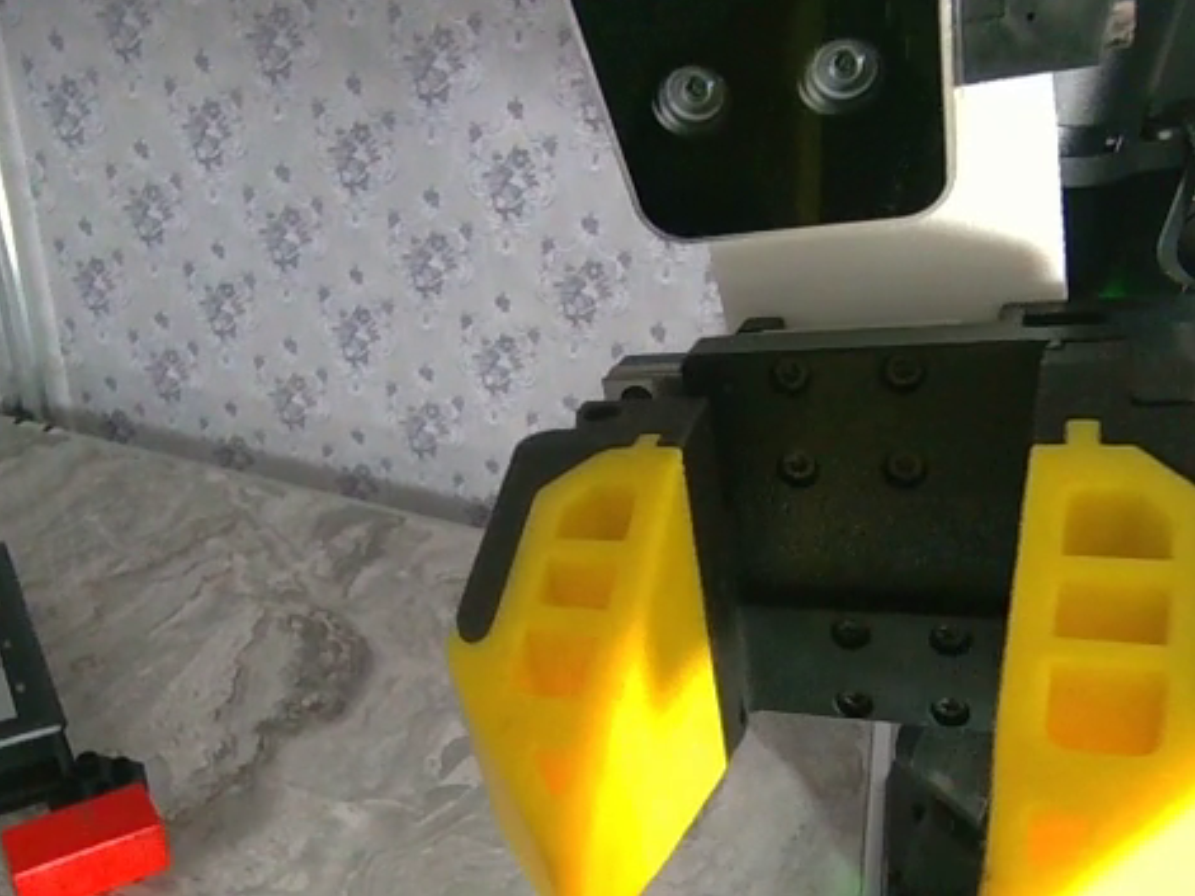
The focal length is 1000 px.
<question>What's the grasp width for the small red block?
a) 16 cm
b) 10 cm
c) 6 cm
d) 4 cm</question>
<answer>d</answer>
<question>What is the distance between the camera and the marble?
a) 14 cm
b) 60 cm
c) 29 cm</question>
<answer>b</answer>
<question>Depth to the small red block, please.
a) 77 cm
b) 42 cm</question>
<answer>b</answer>
